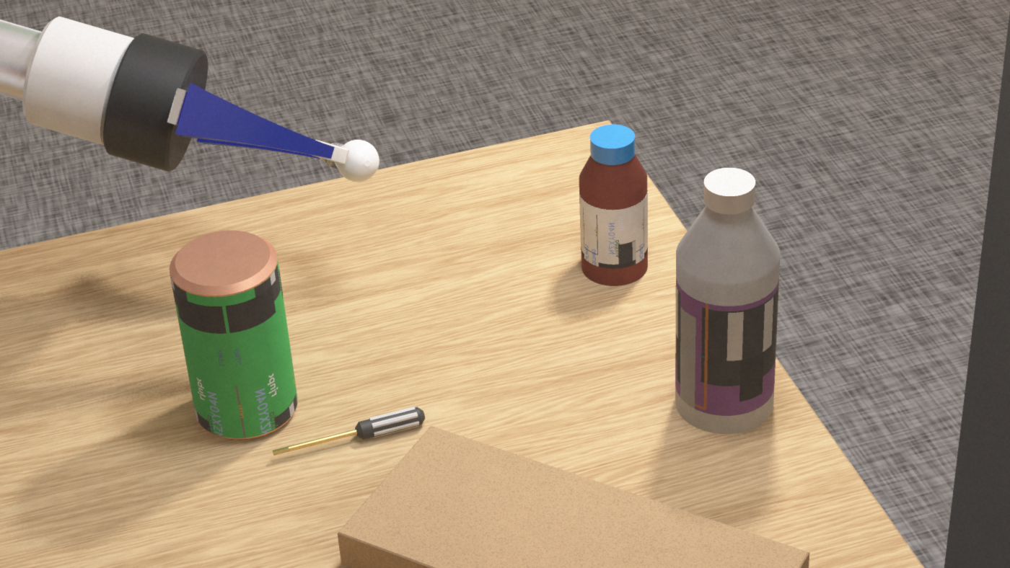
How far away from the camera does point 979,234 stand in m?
2.482

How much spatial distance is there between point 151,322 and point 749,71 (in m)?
1.603

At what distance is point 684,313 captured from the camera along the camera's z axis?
3.976 ft

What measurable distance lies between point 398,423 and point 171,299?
22.5cm

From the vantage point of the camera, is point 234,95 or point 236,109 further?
point 234,95

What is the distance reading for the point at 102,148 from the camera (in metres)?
2.738

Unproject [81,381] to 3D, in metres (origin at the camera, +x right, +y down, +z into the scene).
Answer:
(-0.280, 0.065, 1.321)

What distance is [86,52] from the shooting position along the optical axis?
4.195 feet

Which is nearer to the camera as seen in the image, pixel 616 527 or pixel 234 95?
pixel 616 527

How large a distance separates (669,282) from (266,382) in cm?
30.2

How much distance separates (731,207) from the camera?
3.823 ft

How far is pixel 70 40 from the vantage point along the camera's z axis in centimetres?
128.2

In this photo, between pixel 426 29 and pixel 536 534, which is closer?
pixel 536 534

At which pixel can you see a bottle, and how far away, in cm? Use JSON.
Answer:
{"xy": [726, 310], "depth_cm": 119.0}

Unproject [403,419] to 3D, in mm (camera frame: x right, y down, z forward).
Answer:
(-64, 85, 1258)

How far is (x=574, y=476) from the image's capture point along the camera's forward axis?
3.885 ft

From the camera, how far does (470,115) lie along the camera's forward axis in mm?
2762

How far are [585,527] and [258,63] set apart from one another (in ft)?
6.105

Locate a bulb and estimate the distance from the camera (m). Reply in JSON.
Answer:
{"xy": [357, 161], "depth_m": 1.286}
